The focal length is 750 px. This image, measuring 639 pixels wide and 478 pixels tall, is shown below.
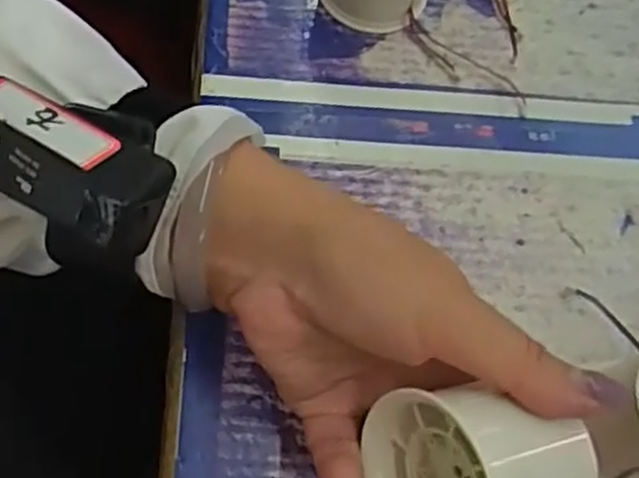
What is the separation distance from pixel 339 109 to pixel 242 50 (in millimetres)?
57

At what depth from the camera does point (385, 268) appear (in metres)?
0.230

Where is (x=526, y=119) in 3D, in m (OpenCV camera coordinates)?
(0.099, -0.058, 0.376)

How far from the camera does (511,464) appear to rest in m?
0.245

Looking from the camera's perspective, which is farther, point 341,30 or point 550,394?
point 341,30

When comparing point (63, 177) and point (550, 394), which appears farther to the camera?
point (550, 394)

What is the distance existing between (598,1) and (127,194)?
31.1cm

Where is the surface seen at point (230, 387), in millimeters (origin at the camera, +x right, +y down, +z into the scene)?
(-36, 60, 300)

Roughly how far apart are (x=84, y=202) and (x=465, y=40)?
0.251m

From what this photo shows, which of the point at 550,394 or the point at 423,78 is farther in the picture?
the point at 423,78

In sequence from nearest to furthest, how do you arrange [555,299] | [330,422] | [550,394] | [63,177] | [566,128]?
[63,177], [550,394], [330,422], [555,299], [566,128]

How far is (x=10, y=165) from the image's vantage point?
21.7cm

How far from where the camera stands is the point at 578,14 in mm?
411

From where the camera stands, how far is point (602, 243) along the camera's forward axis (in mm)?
355

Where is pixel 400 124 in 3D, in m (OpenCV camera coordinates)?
(0.038, -0.055, 0.364)

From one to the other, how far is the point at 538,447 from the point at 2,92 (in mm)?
203

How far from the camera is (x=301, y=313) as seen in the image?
24.8cm

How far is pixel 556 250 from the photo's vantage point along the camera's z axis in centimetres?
35.0

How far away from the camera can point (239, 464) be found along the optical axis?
289mm

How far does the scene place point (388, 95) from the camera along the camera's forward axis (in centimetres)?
37.1

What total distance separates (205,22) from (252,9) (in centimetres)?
2.5

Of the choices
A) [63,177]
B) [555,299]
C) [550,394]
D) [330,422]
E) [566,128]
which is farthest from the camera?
[566,128]

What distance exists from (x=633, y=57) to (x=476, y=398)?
24.3 centimetres
